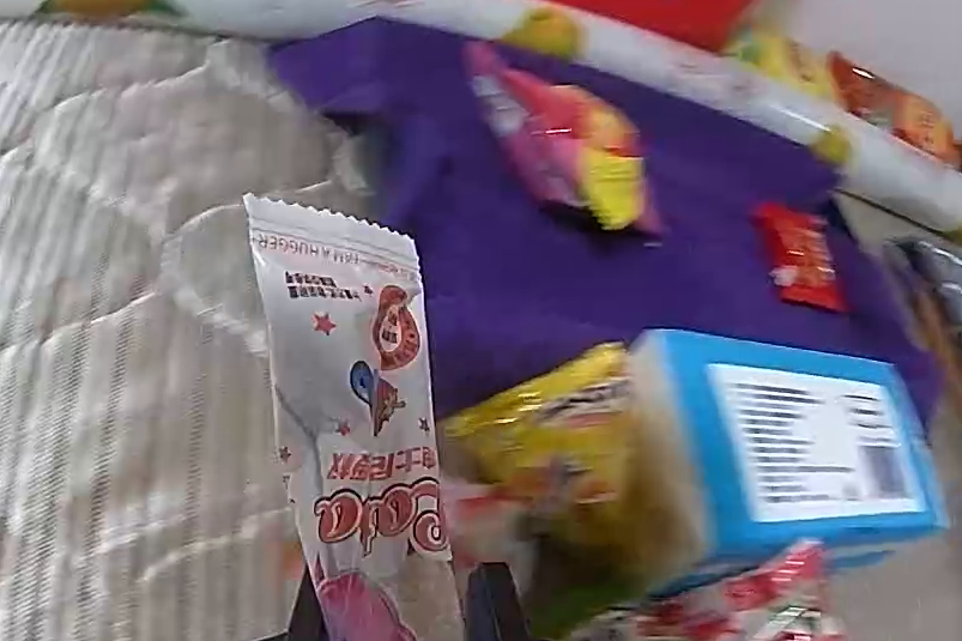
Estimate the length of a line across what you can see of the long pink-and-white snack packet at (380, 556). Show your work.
Physical size ≈ 2.0 cm
Edge pixels: (306, 567), (450, 546)
Size in pixels = √((450 - 306)² + (567 - 546)²) = 146 px
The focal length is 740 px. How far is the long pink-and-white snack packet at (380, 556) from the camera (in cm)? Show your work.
Distance = focal length · physical size / size in pixels = 740 · 2.0 / 146 = 10.1 cm
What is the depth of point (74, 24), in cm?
34.4
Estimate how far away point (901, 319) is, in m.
0.377
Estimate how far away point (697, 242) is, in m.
0.390
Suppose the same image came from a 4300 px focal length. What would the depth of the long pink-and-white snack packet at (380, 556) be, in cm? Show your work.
Distance = focal length · physical size / size in pixels = 4300 · 2.0 / 146 = 58.9 cm
